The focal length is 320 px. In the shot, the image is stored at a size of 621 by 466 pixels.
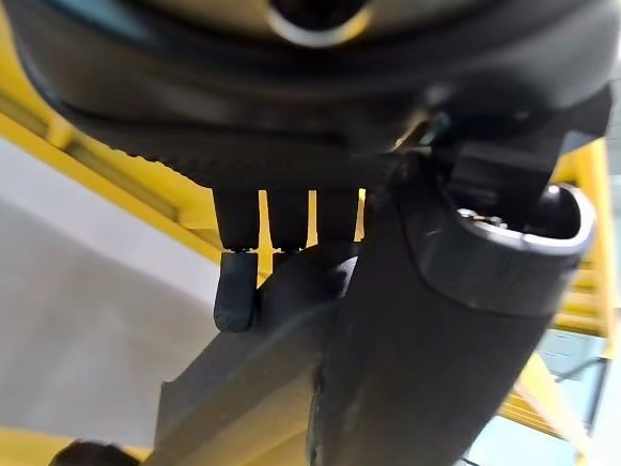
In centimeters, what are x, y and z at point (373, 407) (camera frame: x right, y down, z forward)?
(1.5, 4.1, 7.2)

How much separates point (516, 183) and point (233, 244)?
0.326 ft

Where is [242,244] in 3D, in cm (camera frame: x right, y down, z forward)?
(-2.7, 0.5, 12.9)

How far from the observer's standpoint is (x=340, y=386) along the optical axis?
0.250ft

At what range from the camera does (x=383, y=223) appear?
0.217ft

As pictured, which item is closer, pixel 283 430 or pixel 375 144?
pixel 375 144

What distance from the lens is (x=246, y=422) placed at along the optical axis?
10.6 centimetres

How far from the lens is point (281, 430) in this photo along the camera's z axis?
0.108 metres

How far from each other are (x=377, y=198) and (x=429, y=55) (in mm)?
33

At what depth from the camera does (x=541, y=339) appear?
0.062 m

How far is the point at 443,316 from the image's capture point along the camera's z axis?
5.9cm

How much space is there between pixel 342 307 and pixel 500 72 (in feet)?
0.180

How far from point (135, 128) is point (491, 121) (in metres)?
0.065

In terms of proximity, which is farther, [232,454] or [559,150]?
[232,454]

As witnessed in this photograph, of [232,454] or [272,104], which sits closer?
[272,104]

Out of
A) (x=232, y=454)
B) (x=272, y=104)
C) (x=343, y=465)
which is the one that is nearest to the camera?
(x=272, y=104)

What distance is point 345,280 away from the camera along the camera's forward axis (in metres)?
0.092

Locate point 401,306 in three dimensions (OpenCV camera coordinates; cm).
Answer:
(1.8, 1.5, 6.2)

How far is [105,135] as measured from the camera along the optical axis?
64mm

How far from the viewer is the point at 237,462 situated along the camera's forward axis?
0.393 feet

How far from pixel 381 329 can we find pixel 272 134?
0.045 meters

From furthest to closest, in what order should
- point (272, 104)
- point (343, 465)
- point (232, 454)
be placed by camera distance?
point (232, 454), point (343, 465), point (272, 104)
